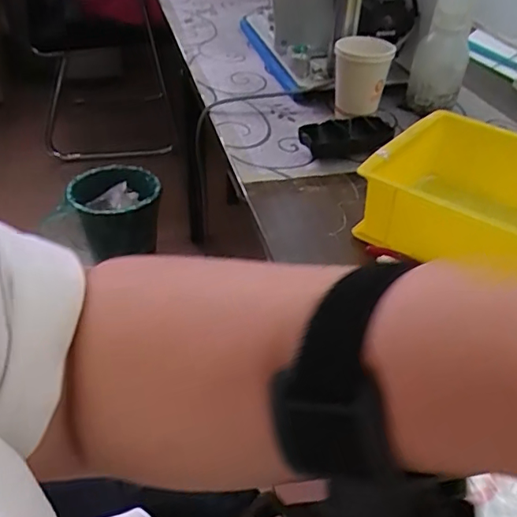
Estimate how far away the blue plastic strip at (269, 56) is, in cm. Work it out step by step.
Edge pixels: (239, 22), (293, 91)
True size ≈ 14.6 cm
Apparent size = √((293 − 239)² + (91 − 22)²) = 88 px
Focal length ≈ 530 px
Distance = focal length × true size / apparent size = 530 × 14.6 / 88 = 87.9 cm
